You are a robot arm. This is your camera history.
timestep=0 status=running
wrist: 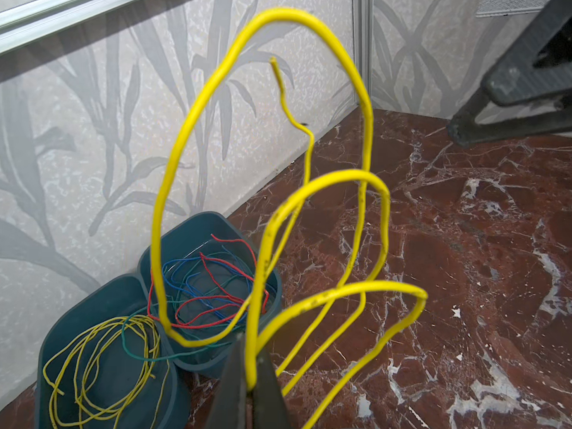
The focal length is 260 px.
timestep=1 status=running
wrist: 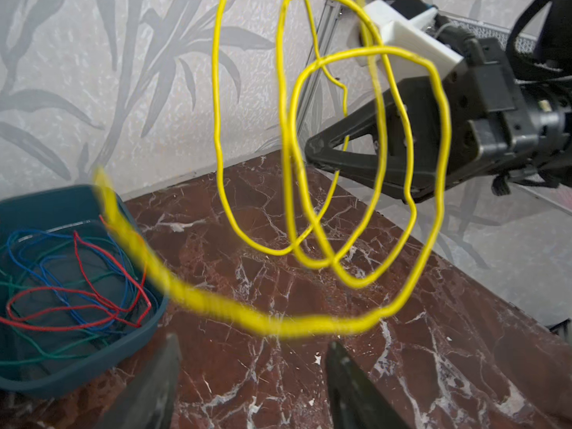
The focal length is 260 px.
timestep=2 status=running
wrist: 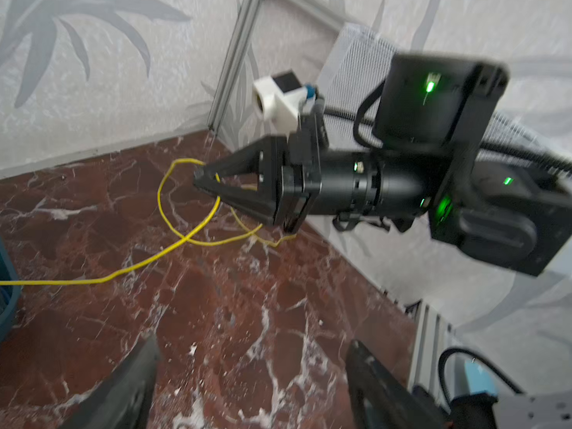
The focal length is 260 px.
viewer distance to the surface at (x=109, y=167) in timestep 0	38.7cm
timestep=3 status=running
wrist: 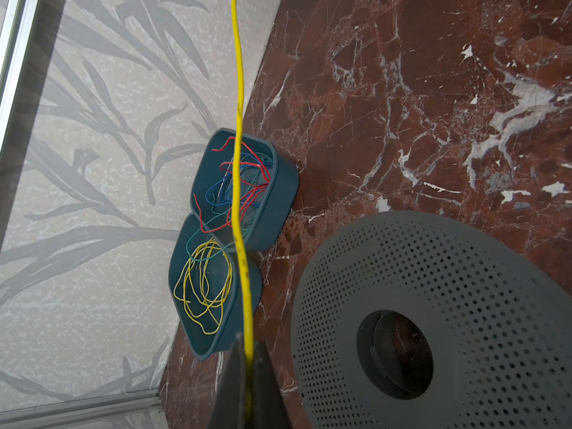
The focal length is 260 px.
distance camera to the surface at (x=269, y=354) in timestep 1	34.8cm
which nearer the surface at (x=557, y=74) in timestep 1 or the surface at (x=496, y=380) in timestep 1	the surface at (x=557, y=74) in timestep 1
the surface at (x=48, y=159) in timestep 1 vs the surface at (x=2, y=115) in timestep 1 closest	the surface at (x=2, y=115) in timestep 1
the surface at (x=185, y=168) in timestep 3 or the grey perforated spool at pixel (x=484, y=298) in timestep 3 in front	the grey perforated spool at pixel (x=484, y=298) in timestep 3
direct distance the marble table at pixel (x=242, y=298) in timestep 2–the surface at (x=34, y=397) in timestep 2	28.5cm
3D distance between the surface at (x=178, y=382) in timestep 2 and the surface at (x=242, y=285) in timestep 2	17.3cm
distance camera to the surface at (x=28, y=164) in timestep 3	38.3cm
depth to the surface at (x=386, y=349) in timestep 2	54.5cm
